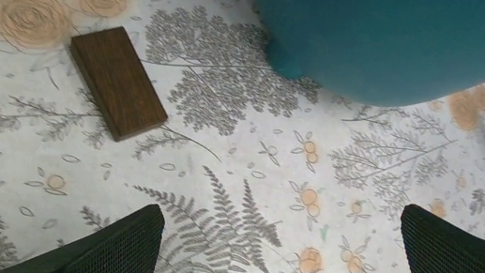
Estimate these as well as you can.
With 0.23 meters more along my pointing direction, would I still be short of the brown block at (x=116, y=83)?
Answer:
No.
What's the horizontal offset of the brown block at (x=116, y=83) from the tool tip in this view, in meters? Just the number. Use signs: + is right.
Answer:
-0.092
